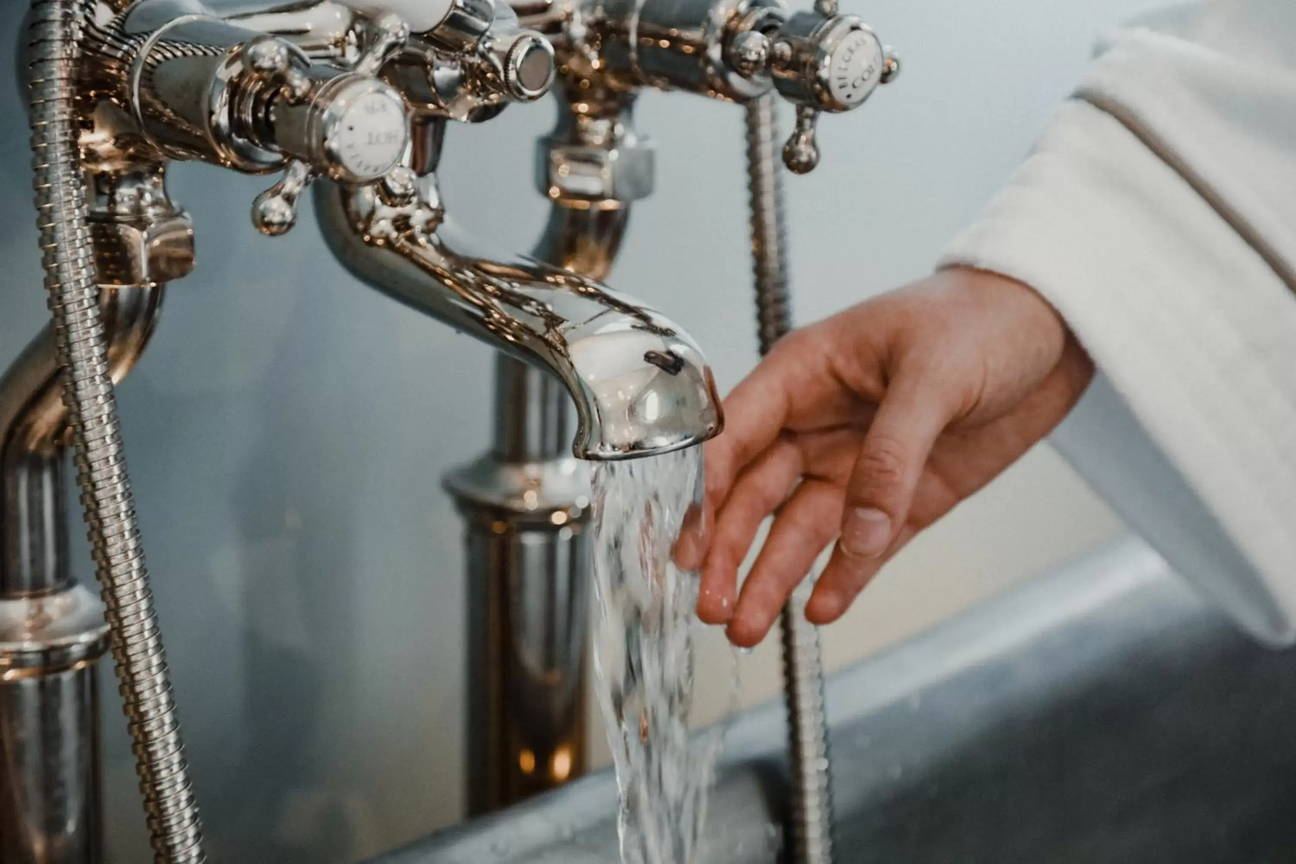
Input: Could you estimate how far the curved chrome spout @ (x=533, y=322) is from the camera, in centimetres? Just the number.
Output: 69.2
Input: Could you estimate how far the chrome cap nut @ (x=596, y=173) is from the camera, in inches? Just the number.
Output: 32.6
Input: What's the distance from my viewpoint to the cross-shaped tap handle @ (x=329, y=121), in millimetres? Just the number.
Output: 598
